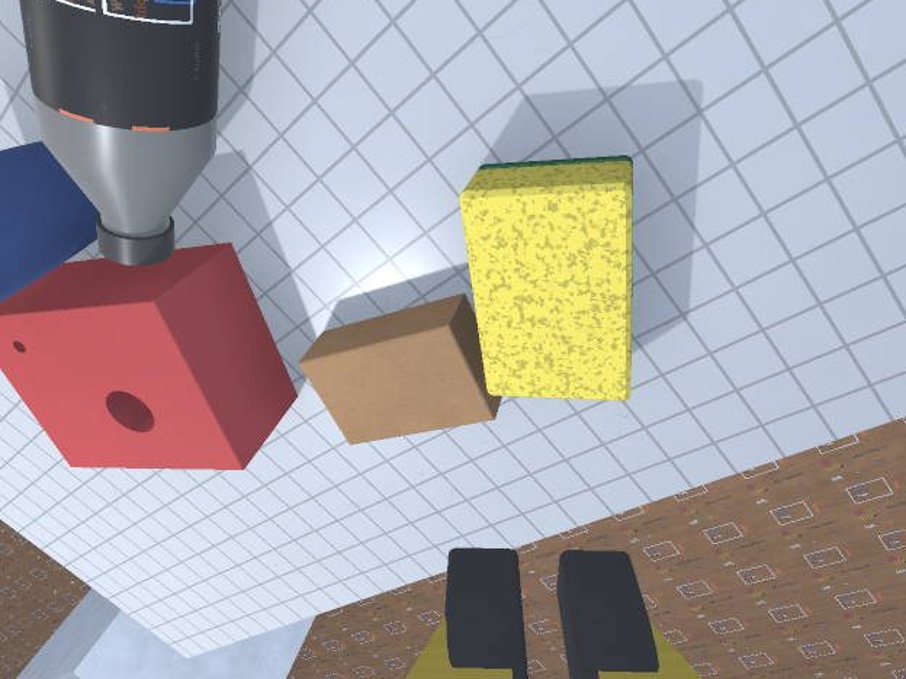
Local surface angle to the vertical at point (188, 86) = 16 degrees
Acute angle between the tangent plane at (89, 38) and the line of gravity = 73 degrees
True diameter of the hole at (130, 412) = 2.6 centimetres
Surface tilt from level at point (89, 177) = 29 degrees
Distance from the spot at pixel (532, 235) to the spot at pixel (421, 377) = 8.9 centimetres
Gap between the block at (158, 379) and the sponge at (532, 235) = 12.2 centimetres
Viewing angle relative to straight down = 37 degrees
